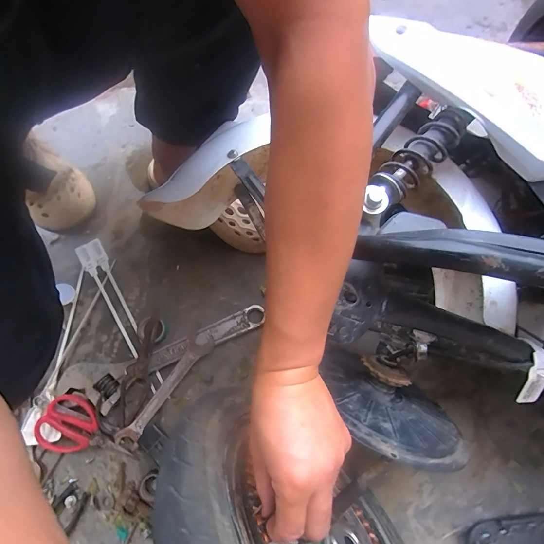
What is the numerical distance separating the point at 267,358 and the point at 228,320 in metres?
0.301

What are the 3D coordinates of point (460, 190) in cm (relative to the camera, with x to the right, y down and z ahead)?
(21.2, -9.2, 36.0)

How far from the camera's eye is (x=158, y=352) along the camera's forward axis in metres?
0.533

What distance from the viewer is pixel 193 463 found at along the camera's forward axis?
268 millimetres

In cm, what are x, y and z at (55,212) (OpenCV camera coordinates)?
(-39.0, -10.6, 57.4)

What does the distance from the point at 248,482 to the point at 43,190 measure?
0.394 meters

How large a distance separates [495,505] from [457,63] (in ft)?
2.001

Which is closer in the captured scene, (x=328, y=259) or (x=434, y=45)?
(x=328, y=259)

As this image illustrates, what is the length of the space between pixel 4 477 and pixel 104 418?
339 millimetres

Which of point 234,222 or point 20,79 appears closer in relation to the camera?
point 20,79

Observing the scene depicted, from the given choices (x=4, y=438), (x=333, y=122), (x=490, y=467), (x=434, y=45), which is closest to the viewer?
(x=333, y=122)

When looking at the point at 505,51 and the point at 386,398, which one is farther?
the point at 386,398

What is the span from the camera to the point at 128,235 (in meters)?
0.613

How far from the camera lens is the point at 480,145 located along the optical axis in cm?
38.9

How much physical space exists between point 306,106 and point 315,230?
7.5 centimetres

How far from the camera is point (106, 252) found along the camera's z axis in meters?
0.595

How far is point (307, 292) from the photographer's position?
0.768ft

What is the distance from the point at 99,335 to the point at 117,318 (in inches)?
1.58

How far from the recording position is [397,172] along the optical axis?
332mm

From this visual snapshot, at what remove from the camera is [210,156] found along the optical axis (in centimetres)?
36.2

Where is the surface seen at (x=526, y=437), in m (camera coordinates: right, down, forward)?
(0.404, 0.263, 0.507)

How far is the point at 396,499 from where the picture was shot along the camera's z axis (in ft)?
1.620

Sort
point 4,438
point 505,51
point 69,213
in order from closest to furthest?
point 4,438 < point 505,51 < point 69,213
